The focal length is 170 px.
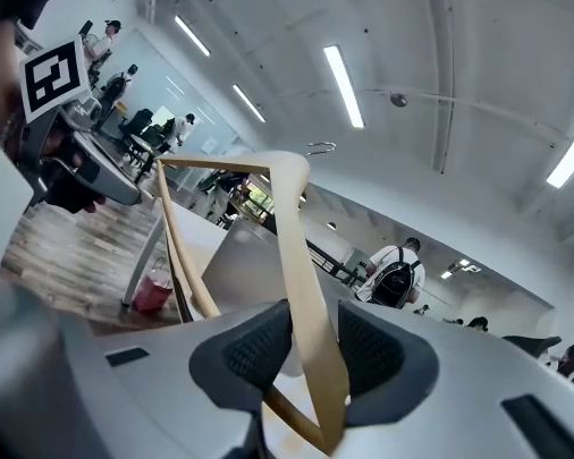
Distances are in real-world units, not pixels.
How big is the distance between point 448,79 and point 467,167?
1.659 m

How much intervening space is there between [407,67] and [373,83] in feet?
2.404

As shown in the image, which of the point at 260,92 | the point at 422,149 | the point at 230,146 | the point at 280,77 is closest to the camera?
the point at 422,149

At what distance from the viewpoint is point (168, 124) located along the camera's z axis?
9.500 feet

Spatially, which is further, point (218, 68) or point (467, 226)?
point (218, 68)

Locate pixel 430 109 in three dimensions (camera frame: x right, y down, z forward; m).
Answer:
(2.252, -1.930, 1.778)

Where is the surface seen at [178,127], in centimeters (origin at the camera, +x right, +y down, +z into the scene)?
(-233.9, -205.4, 301.4)

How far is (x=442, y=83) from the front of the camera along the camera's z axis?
1217mm

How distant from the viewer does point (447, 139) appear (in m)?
1.787

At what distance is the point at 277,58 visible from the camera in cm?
311.5

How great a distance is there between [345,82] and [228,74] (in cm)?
505.8

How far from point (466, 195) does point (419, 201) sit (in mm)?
929

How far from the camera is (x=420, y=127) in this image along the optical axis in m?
2.227

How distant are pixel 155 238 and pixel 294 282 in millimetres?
1189

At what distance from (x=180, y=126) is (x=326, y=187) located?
355.2 centimetres

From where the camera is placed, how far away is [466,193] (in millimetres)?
2045

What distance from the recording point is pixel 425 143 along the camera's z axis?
240.5 centimetres

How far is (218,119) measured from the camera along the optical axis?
17.386 ft

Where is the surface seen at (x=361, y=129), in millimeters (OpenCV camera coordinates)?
(1718, -2381, 3425)

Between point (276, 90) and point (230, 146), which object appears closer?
point (276, 90)

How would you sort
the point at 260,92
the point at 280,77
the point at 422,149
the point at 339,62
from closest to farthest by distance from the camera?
the point at 339,62
the point at 422,149
the point at 280,77
the point at 260,92

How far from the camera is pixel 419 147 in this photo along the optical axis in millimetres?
2616

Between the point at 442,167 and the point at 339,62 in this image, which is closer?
the point at 339,62
